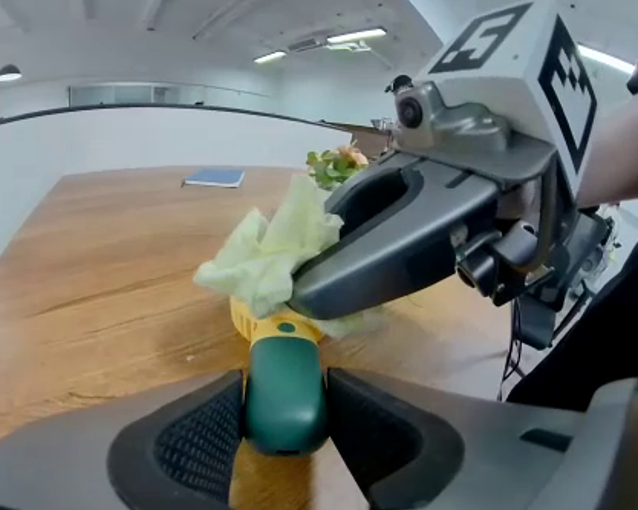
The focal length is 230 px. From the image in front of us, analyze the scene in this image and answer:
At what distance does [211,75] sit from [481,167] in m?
6.34

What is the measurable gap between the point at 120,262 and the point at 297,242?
224 mm

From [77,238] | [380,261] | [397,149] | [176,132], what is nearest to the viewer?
[380,261]

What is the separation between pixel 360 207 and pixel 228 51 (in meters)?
6.58

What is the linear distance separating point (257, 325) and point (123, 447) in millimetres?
81

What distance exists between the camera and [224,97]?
4739 mm

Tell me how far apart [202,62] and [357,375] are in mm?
6391

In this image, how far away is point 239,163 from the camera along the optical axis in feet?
3.03

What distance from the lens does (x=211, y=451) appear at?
0.192 feet

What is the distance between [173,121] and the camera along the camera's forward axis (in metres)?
0.66

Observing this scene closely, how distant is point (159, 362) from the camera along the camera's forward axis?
0.12 metres

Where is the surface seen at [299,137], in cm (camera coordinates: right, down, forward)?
(-8.6, -58.5, 107.8)

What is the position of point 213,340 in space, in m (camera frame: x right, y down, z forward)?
(-0.075, 0.063, 0.151)

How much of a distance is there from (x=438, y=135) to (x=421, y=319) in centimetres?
18.7

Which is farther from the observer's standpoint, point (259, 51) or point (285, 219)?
point (259, 51)

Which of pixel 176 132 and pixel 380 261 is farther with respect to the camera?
pixel 176 132

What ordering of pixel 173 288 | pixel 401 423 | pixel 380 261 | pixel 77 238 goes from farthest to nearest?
1. pixel 77 238
2. pixel 173 288
3. pixel 380 261
4. pixel 401 423

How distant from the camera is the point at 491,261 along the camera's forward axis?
0.291ft

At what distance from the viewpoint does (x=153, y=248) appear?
0.770 ft

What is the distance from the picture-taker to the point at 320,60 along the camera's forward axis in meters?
4.49

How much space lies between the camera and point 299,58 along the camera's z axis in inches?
181.10

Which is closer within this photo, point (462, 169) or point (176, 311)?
point (462, 169)

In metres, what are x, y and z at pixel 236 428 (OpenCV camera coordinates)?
(-0.031, 0.070, 0.076)
